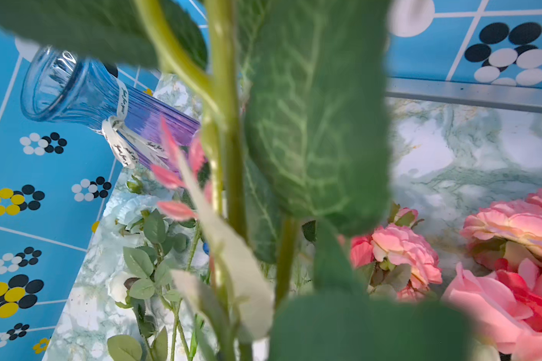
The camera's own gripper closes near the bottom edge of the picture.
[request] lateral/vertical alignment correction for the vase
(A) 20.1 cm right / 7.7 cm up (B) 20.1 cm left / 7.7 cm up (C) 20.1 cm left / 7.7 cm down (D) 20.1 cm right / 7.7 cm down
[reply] (B) 20.1 cm left / 7.7 cm up
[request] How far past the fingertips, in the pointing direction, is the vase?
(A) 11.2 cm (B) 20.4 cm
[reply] (B) 20.4 cm
